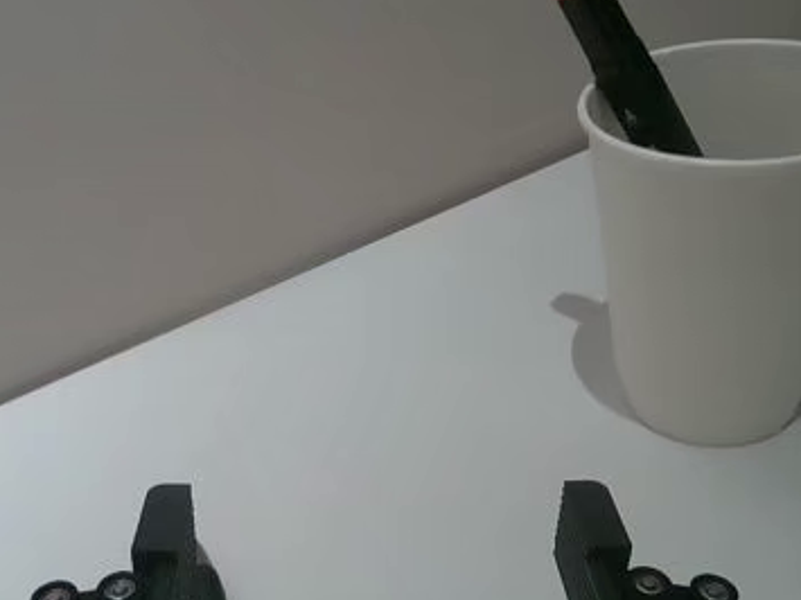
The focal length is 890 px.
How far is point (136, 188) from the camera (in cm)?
38.2
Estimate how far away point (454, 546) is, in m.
0.29
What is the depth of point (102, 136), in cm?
36.3
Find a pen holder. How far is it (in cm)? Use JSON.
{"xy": [725, 244], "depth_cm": 24.4}
